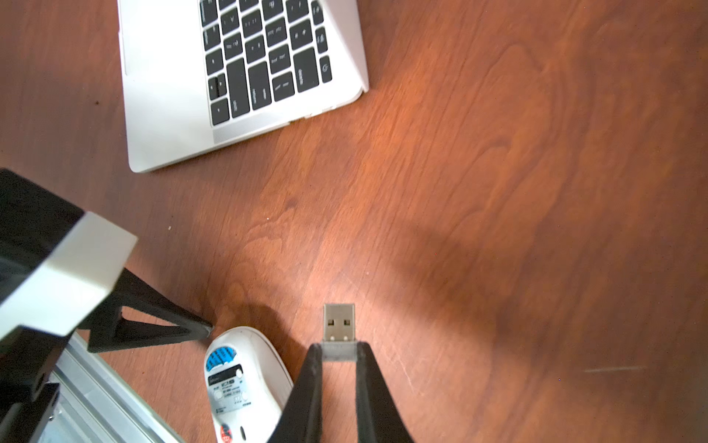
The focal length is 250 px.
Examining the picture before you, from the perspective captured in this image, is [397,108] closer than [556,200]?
No

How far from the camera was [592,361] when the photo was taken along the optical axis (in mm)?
125

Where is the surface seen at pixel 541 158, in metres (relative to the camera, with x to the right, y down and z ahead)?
(0.108, -0.030, 0.135)

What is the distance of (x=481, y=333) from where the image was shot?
141 mm

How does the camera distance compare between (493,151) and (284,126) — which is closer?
(493,151)

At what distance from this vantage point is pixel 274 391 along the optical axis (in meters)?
0.154

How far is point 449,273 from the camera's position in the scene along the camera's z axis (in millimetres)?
147

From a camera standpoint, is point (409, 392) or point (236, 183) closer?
point (409, 392)

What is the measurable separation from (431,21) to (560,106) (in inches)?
3.46

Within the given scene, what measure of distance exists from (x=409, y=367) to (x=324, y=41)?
205 mm

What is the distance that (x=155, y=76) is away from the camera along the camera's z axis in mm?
221

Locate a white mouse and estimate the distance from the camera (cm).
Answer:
(245, 387), 15.4 cm

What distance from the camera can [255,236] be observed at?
0.190 m

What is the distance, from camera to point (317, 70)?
17.0cm

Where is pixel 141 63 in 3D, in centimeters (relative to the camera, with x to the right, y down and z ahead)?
(-18.6, -13.2, 22.7)

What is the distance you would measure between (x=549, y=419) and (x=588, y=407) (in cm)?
1.9

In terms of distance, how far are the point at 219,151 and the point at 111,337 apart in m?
0.144

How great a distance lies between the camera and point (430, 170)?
152 mm
